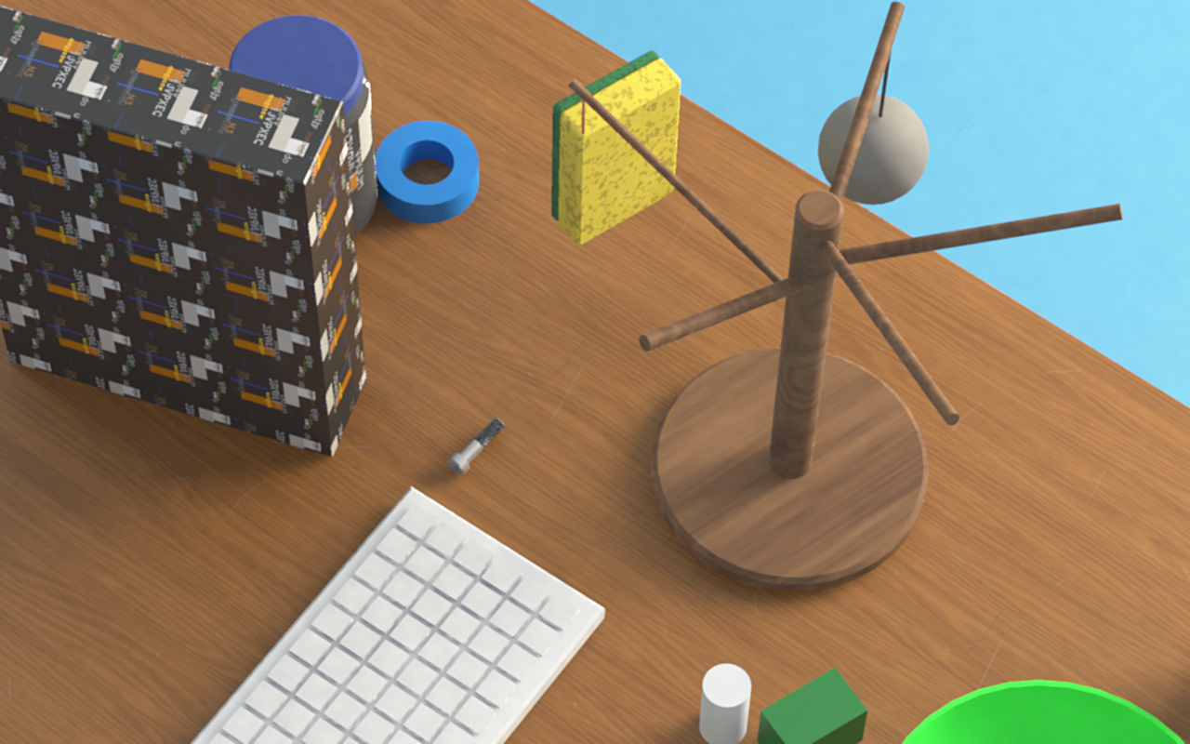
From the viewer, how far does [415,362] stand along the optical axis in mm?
1960

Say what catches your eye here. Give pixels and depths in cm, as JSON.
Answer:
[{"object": "sponge", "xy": [603, 158], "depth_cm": 182.5}, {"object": "ball", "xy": [879, 152], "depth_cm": 187.3}]

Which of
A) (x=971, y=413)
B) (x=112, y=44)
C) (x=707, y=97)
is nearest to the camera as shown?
(x=112, y=44)

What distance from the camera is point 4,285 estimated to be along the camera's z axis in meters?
1.887

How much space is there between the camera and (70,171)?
1766 mm

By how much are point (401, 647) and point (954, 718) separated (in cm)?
29.5

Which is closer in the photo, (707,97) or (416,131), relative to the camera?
(416,131)

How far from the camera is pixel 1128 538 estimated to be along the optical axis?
1904 mm

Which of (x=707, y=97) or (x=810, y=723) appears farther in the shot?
(x=707, y=97)

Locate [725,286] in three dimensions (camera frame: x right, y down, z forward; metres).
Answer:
(0.075, -0.049, 1.990)

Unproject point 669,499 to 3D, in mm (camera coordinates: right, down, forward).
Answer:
(41, 70, 1898)

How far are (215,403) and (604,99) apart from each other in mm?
290

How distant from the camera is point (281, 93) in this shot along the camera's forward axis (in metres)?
1.733

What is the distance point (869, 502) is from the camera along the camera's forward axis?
1898 millimetres

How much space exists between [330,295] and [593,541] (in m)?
0.209

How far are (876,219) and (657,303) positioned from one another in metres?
0.141

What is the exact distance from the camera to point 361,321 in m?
1.901

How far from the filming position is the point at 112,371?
192.6 cm
